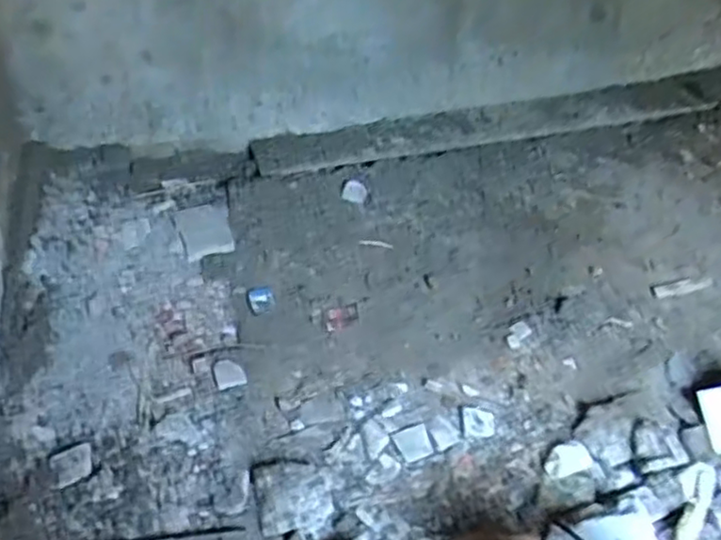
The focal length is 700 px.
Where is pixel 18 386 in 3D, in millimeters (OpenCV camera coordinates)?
(-868, 295, 1786)

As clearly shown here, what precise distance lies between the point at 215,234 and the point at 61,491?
35.51 inches

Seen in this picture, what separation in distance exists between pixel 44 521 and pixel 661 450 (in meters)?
1.415

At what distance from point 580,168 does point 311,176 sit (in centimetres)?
103.7

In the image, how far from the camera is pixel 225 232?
2.222 meters

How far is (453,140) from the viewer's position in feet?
8.739

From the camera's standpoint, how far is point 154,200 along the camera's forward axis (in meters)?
2.339

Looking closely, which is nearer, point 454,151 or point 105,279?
point 105,279

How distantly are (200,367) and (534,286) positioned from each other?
100.7cm

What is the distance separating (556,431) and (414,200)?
38.85 inches

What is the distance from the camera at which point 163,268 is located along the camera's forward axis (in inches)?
83.83

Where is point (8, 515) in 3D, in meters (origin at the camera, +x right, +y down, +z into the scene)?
(-0.761, 0.529, 1.520)

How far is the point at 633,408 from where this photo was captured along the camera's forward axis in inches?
72.62

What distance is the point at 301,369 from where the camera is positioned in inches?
75.51

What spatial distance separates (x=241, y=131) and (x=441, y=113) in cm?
77.4

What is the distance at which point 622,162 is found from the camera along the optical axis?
9.031 feet

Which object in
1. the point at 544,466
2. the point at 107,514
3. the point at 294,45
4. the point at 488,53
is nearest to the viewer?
the point at 107,514

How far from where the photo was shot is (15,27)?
2.081 metres

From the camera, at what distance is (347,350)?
1968mm

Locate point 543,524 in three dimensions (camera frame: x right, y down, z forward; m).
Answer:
(0.423, 0.588, 1.625)

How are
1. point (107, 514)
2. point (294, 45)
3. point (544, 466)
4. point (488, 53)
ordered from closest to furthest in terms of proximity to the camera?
point (107, 514)
point (544, 466)
point (294, 45)
point (488, 53)

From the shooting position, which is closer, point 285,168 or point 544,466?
point 544,466
